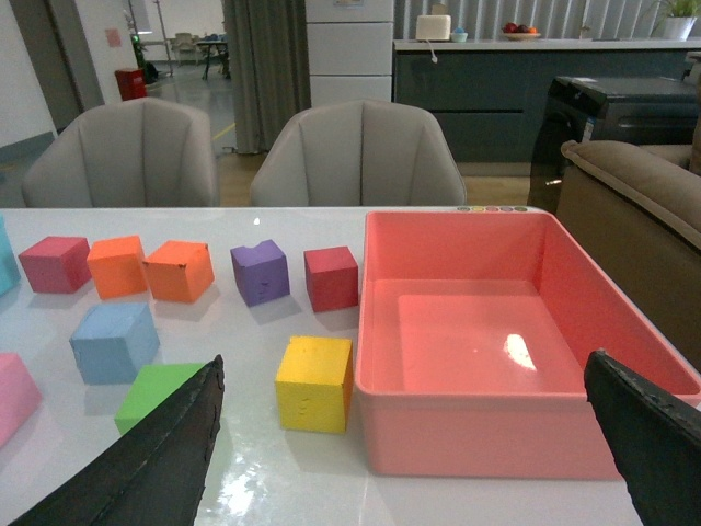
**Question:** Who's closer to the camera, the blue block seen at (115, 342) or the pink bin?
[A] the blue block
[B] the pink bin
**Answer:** [A]

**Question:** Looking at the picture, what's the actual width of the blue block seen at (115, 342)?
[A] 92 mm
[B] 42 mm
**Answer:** [A]

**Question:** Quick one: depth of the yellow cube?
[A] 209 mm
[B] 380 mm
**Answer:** [B]

